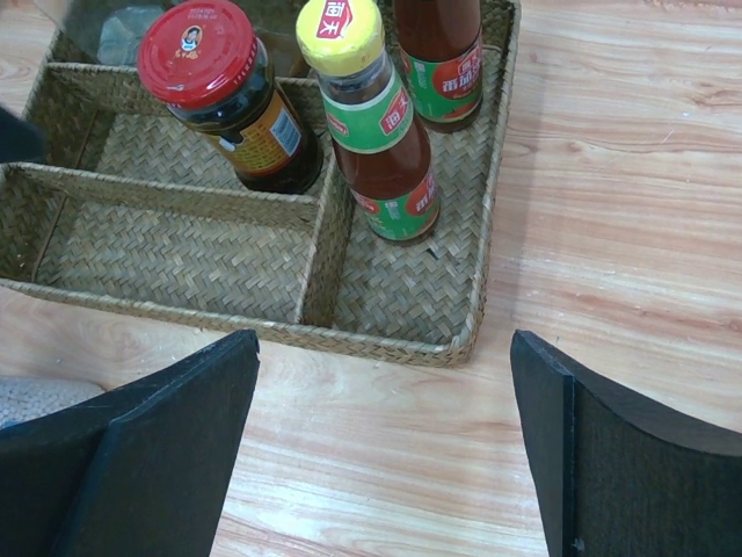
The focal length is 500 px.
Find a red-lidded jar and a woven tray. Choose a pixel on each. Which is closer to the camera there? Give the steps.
Red-lidded jar: at (203, 60), depth ≈ 25.7 cm
Woven tray: at (122, 229), depth ≈ 39.8 cm
Depths: 25.7 < 39.8
Answer: red-lidded jar
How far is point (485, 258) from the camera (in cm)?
29.7
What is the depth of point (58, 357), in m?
0.38
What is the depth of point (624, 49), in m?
0.38
